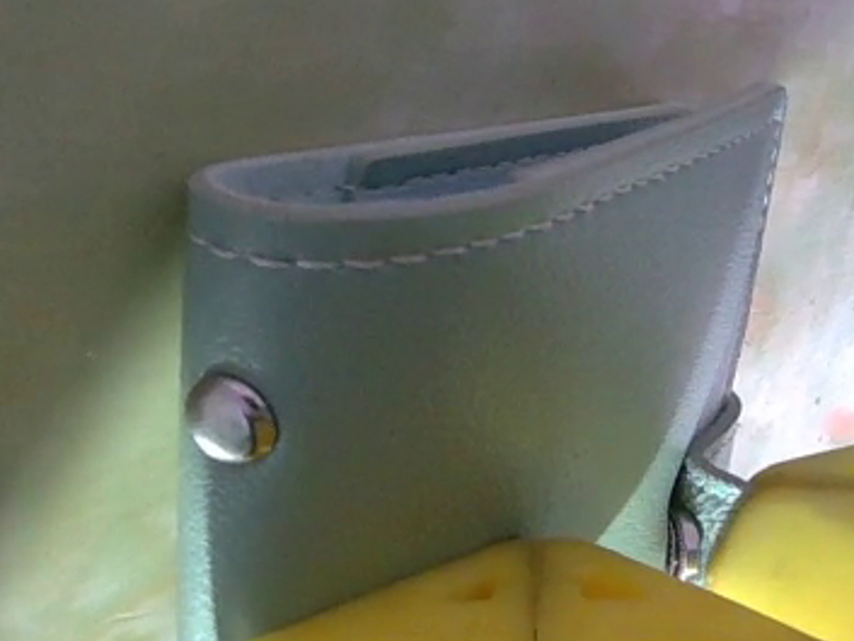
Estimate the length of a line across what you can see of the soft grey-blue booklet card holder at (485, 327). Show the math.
Real span ≈ 3.7 cm
Edge pixels: (450, 136), (506, 538)
Span in pixels = √((506 − 450)² + (538 − 136)²) = 406 px
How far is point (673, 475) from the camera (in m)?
0.115
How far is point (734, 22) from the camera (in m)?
0.128
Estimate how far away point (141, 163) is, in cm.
6.3
